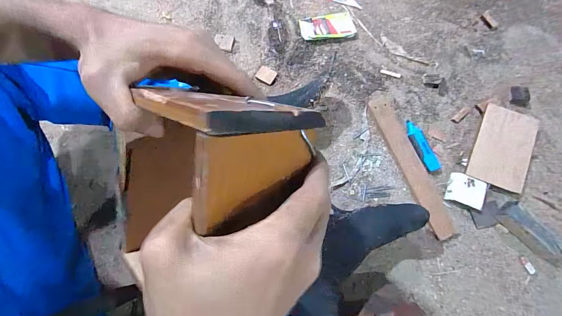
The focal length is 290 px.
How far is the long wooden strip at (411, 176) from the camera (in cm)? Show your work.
Edges: (376, 98), (448, 239)
Actual span parallel to the image plane ≈ 27.8 cm
Span in the image = √((448 − 376)² + (239 − 98)²) = 158 px
Distance from the camera = focal length × actual span / span in the image = 290 × 27.8 / 158 = 51.0 cm
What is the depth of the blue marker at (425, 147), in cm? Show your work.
Edges: (407, 120), (436, 172)
Actual span parallel to the image plane ≈ 10.5 cm
Span in the image = √((436 − 407)² + (172 − 120)²) = 60 px
Distance from the camera = focal length × actual span / span in the image = 290 × 10.5 / 60 = 50.8 cm
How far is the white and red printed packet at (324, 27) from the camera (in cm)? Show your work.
Edges: (299, 30), (354, 24)
Actual span parallel to the image plane ≈ 11.3 cm
Span in the image = √((354 − 299)² + (30 − 24)²) = 55 px
Distance from the camera = focal length × actual span / span in the image = 290 × 11.3 / 55 = 59.6 cm
